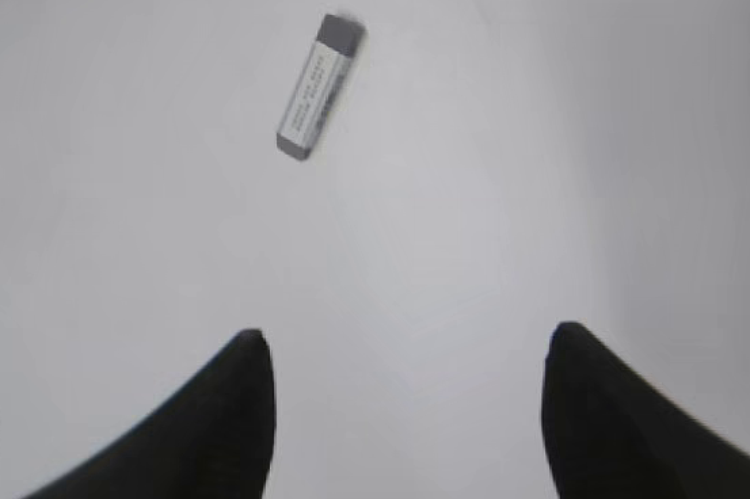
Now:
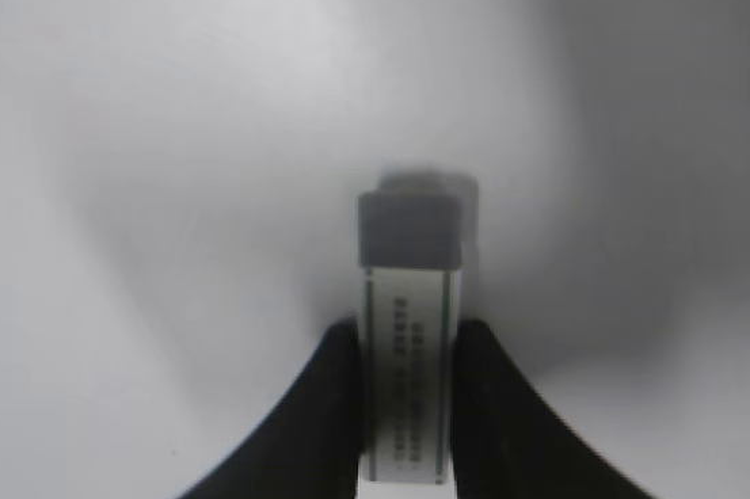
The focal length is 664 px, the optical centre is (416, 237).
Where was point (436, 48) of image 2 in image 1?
out of view
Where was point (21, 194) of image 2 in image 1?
[181, 25]
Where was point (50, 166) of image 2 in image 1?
[192, 13]
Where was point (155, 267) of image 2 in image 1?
[219, 54]
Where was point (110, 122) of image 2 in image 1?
out of view
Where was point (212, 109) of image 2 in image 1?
out of view
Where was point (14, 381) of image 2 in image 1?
[164, 107]
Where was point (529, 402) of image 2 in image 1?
on the gripper
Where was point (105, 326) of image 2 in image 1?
[200, 80]
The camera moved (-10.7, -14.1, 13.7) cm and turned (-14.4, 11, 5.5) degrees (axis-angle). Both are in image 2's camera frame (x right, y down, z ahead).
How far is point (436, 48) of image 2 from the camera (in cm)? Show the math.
Match in image 1: out of view, so can't triangulate
Depth ≈ 8.7 cm
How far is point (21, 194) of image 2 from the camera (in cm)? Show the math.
Match in image 1: (181, 25)
Lens distortion: small
Corrected for the turn = (181, 25) rotated by (14.4, -11, -5.5) degrees = (-52, -178)
Parallax in y = -178 - 194 = -372 px
Pixels from centre = -178 - 237 = -415 px
Depth = (focal length * move down - pixels from centre * move ahead) / parallax = (664 * (-14.1) - (-415) * 13.7) / (-372) = (-9362.4 - (-5685.5)) / (-372) = -3676.9 / (-372) = 9.9 cm
